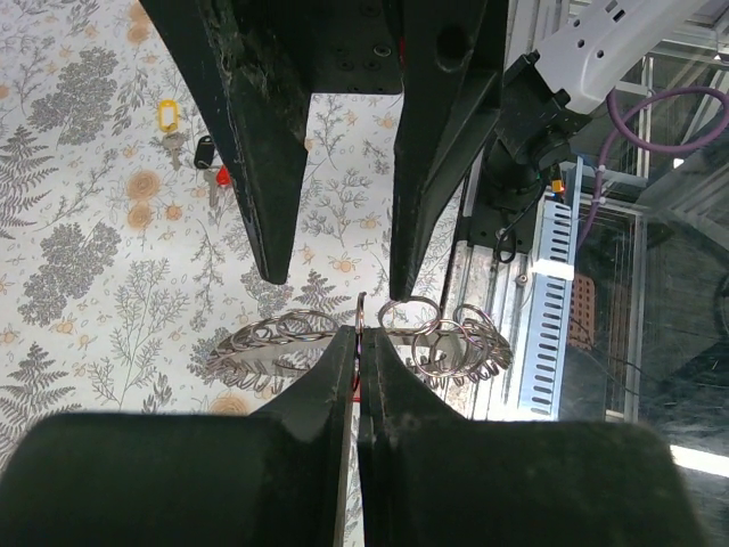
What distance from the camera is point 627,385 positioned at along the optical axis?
449 mm

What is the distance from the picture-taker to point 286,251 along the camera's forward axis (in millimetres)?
166

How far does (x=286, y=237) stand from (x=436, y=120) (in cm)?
7.5

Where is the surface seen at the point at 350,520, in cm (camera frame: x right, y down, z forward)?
(-1.6, 22.2, 40.6)

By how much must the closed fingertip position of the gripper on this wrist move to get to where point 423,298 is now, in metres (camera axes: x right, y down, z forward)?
(0.063, 0.001, 0.320)

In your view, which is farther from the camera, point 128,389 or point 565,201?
point 565,201

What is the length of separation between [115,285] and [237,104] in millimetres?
431

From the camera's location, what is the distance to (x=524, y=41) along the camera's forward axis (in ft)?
1.933

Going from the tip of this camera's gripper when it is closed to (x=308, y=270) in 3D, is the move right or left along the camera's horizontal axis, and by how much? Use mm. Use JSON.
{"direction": "left", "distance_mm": 61}

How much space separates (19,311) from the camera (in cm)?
47.1

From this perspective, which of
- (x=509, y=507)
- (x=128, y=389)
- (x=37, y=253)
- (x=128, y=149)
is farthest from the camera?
(x=128, y=149)

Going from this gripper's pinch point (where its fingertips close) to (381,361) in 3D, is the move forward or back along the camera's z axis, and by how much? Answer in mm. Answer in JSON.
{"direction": "back", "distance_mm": 43}

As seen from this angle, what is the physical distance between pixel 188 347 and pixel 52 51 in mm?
462

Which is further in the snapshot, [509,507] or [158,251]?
[158,251]

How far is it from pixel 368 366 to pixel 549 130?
0.364m

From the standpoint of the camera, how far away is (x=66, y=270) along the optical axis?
48.6 centimetres

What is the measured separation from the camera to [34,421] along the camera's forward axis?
43.5cm

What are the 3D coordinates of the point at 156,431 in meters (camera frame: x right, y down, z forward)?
(-0.016, 0.011, 0.033)

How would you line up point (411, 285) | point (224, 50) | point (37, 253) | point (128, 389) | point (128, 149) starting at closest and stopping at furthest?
1. point (224, 50)
2. point (411, 285)
3. point (128, 389)
4. point (37, 253)
5. point (128, 149)

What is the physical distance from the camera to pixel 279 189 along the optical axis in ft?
0.508

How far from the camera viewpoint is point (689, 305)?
53.1cm

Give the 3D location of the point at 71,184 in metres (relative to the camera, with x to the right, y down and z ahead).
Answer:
(-0.353, -0.114, 0.522)

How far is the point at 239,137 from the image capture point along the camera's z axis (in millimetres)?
130

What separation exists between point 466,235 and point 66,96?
1.759 feet

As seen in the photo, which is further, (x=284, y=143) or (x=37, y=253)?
(x=37, y=253)

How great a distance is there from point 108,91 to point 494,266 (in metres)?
0.532

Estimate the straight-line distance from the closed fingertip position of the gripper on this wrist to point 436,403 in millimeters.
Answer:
69
